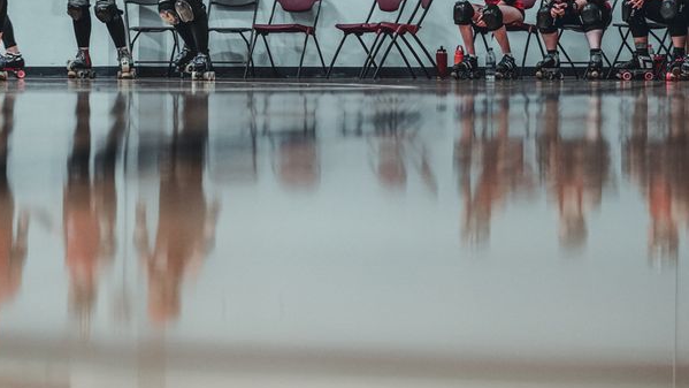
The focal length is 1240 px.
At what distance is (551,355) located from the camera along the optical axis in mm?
543

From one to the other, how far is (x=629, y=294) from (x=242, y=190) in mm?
759

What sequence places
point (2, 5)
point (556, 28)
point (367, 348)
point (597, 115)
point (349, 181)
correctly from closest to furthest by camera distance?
1. point (367, 348)
2. point (349, 181)
3. point (597, 115)
4. point (2, 5)
5. point (556, 28)

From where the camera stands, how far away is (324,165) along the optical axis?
1.77 metres

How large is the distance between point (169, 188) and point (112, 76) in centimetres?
1190

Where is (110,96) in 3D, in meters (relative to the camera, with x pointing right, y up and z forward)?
(-1.02, 0.43, 5.35)

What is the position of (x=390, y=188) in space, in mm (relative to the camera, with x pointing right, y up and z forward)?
(52, 7, 1427)

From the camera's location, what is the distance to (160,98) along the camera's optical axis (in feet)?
16.6

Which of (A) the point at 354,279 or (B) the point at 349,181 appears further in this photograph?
(B) the point at 349,181

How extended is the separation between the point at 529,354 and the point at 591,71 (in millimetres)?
11264

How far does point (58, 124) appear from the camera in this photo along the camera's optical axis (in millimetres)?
2896

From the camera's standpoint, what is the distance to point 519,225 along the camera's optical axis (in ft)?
3.50

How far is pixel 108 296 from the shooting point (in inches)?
26.7

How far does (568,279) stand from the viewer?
77cm

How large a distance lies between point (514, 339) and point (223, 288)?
0.21m

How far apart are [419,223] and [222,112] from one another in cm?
267

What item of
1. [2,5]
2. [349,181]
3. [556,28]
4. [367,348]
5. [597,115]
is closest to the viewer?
[367,348]

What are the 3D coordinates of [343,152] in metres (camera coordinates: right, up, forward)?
(0.00, 0.07, 2.04)

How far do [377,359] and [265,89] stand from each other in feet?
20.9

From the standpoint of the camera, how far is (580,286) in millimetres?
739

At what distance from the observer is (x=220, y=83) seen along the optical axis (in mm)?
8724

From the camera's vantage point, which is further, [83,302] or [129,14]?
[129,14]
